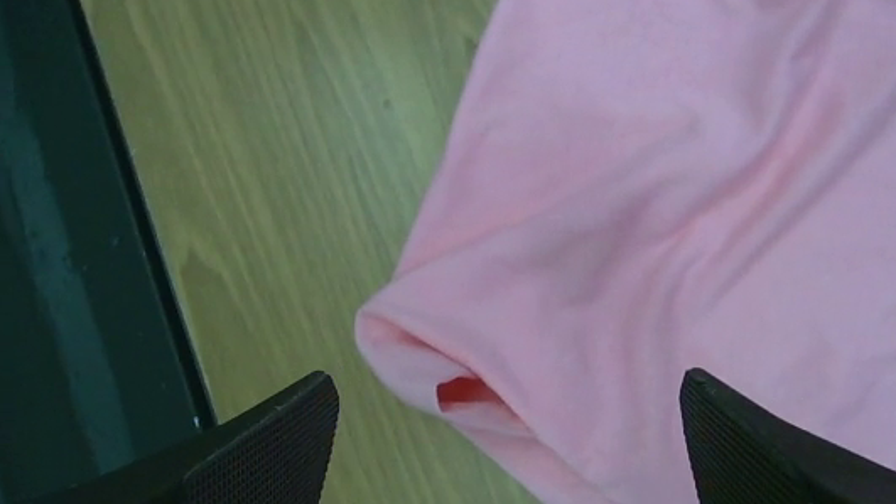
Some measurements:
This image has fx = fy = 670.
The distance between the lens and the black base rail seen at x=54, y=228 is 34.5 cm.
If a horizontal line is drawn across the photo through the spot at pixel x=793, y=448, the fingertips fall above it.
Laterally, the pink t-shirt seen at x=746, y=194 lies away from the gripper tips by 9.7 cm to the right.
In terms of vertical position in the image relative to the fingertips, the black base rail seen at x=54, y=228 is further up.
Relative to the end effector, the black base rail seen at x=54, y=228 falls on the left.
